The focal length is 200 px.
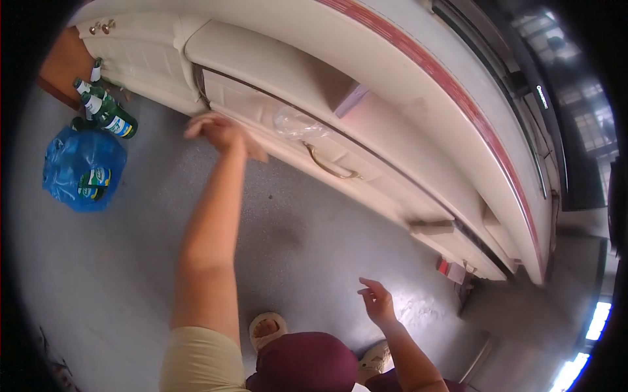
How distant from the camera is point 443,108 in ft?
0.394

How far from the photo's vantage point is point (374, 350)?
0.666m

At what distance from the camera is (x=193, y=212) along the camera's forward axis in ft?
0.843

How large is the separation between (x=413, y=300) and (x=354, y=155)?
659mm

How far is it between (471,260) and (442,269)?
0.233m

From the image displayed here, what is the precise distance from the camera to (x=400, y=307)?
65.1 cm

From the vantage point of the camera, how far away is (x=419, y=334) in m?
0.705

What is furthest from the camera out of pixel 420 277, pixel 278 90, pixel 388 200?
pixel 420 277

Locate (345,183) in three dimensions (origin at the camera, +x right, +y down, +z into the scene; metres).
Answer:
(0.062, -0.051, 0.439)

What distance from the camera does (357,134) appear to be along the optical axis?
0.840 feet

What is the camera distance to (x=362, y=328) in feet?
1.935

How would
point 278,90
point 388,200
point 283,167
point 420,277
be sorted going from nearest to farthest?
1. point 278,90
2. point 388,200
3. point 283,167
4. point 420,277

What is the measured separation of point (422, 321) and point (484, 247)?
1.656ft

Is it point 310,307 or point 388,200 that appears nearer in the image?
point 388,200

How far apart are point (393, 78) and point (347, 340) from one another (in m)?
0.727

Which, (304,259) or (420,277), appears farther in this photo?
(420,277)

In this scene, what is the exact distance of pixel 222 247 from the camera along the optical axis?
0.257m

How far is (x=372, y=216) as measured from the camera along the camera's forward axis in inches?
23.61

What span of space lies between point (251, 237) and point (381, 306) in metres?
0.359

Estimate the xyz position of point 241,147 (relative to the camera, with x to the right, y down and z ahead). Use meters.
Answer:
(-0.140, -0.110, 0.345)

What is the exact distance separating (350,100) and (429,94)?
0.102m

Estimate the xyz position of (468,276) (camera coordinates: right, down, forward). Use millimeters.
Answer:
(785, 359, 778)

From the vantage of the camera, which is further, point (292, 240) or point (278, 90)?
point (292, 240)
